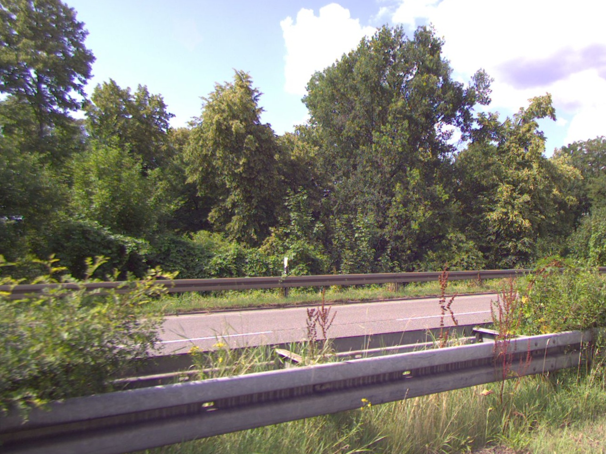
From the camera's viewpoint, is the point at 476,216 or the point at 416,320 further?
the point at 476,216

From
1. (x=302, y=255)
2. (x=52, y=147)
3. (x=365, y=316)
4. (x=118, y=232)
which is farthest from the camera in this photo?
(x=52, y=147)

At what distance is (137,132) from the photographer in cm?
4201

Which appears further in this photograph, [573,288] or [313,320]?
[313,320]

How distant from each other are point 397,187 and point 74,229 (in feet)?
60.5

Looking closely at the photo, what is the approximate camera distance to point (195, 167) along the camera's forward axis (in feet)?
99.8

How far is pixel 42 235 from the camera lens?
14405mm

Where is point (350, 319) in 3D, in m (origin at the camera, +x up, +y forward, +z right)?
(-1.88, 9.74, 1.02)

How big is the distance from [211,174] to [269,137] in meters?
4.71

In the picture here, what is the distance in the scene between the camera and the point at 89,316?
1098 cm

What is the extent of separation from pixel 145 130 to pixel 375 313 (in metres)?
38.0

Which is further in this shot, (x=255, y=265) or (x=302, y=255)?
(x=302, y=255)

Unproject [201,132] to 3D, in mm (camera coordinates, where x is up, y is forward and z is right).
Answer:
(5347, 28439, -5898)

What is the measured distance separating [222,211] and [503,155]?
1882 centimetres

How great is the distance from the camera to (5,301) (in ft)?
38.8

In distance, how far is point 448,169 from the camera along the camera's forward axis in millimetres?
31777

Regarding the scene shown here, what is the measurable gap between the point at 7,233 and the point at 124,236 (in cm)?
294

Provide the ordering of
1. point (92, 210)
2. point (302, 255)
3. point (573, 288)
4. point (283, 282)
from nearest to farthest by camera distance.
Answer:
point (573, 288) → point (283, 282) → point (92, 210) → point (302, 255)

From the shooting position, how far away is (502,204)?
28395mm

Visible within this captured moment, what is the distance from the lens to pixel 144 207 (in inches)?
696

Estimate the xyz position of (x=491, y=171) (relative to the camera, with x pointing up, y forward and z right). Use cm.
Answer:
(348, 2939, 1236)

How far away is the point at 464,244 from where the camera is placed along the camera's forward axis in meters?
27.3

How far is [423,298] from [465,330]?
5665mm
